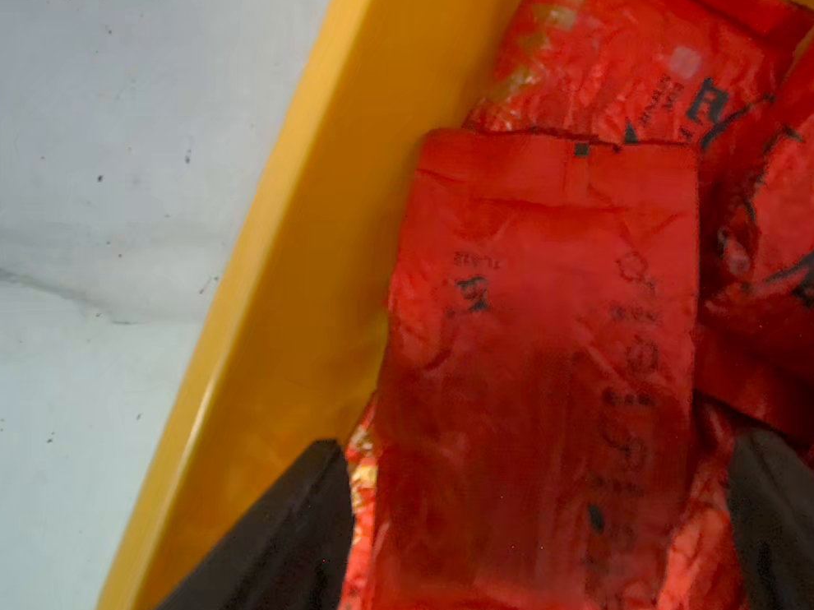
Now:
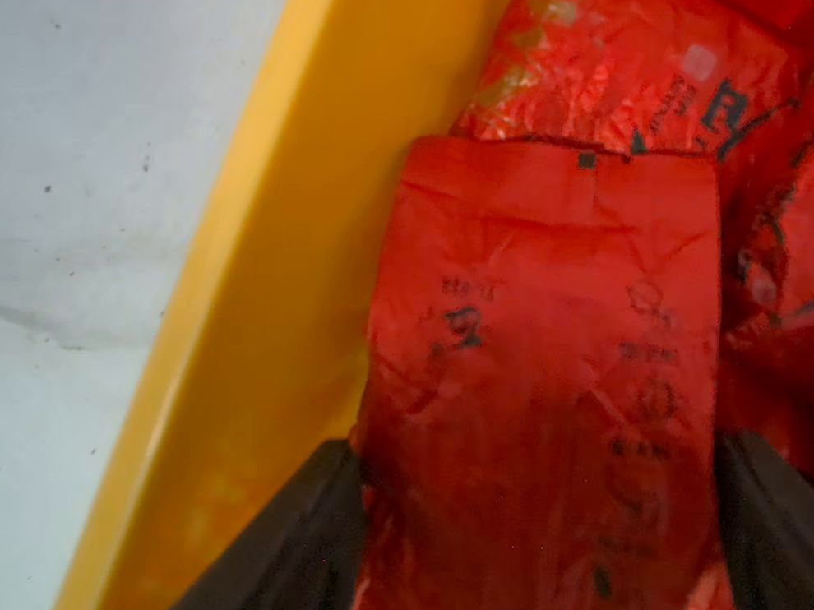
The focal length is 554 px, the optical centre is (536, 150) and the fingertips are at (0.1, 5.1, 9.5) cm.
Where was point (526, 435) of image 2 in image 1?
[528, 387]
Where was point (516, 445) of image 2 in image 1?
[520, 396]
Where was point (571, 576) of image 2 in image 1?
[569, 513]
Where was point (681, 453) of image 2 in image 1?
[664, 402]
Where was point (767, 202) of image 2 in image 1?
[742, 185]
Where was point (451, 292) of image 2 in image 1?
[462, 263]
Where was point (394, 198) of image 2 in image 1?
[411, 183]
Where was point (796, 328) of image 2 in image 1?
[766, 295]
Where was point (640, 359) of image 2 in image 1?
[628, 321]
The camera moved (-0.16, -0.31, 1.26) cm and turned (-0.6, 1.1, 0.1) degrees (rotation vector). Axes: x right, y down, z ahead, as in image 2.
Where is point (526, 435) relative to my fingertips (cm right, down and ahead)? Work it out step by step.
Same point in image 1: (528, 387)
Lens distortion: small
Without the rotation = (528, 387) rotated by (0.6, -1.1, -0.1) degrees = (518, 380)
Parallax in y = 380 - 435 = -55 px
Pixels from centre = 380 - 150 = 230 px
Depth = (focal length * move down - pixels from centre * move ahead) / parallax = (554 * (-0.31) - 230 * 1.26) / (-55) = (-171.74 - 289.8) / (-55) = -461.54 / (-55) = 8.4 cm
Right of the camera: about -0.2 cm
Down from the camera: about 4.0 cm
Offset = (right, down, depth) - fingertips = (-0.2, 4.0, 8.4) - (0.1, 5.1, 9.5) = (-0.3, -1.1, -1.1) cm
Is that point where the fingertips would close? maybe
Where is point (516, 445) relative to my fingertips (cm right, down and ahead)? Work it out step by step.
Same point in image 1: (520, 396)
Lens distortion: small
Without the rotation = (520, 396) rotated by (0.6, -1.1, -0.1) degrees = (510, 389)
Parallax in y = 389 - 445 = -56 px
Pixels from centre = 389 - 150 = 239 px
Depth = (focal length * move down - pixels from centre * move ahead) / parallax = (554 * (-0.31) - 239 * 1.26) / (-56) = (-171.74 - 301.14) / (-56) = -472.88 / (-56) = 8.4 cm
Right of the camera: about -0.3 cm
Down from the camera: about 4.2 cm
Offset = (right, down, depth) - fingertips = (-0.3, 4.2, 8.4) - (0.1, 5.1, 9.5) = (-0.4, -0.9, -1.1) cm
Is that point where the fingertips would close? maybe
